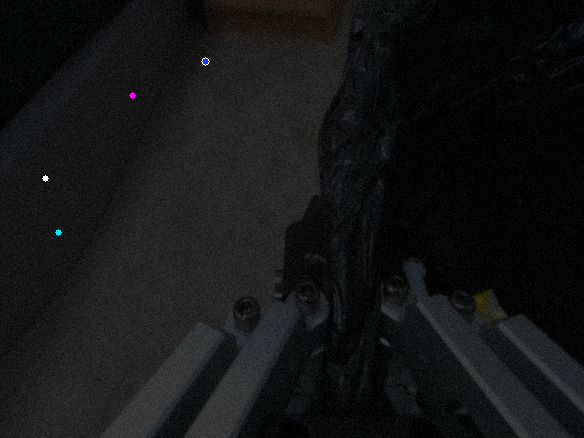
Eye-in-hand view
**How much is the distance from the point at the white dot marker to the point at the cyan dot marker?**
The distance is about 6.8 cm.

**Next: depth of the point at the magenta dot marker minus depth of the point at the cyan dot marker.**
The point at the magenta dot marker is farther by 15.5 cm.

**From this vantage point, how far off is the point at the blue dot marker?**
Around 82.5 cm.

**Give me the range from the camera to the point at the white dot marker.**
That's 42.0 cm.

